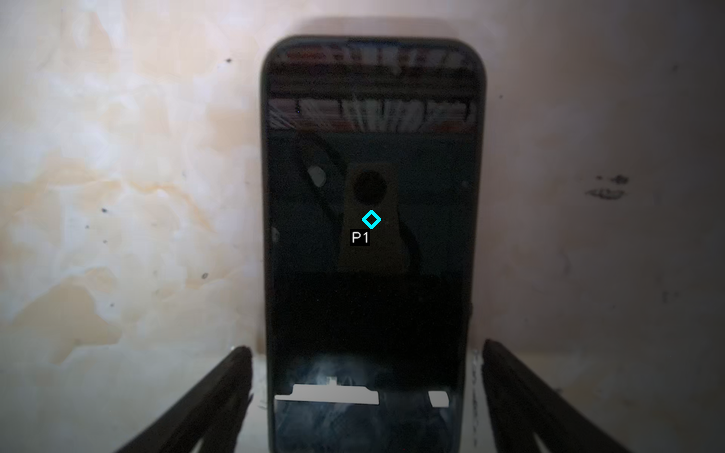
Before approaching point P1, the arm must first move 0 cm to the right and 5 cm up.
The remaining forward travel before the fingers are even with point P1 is 2 cm.
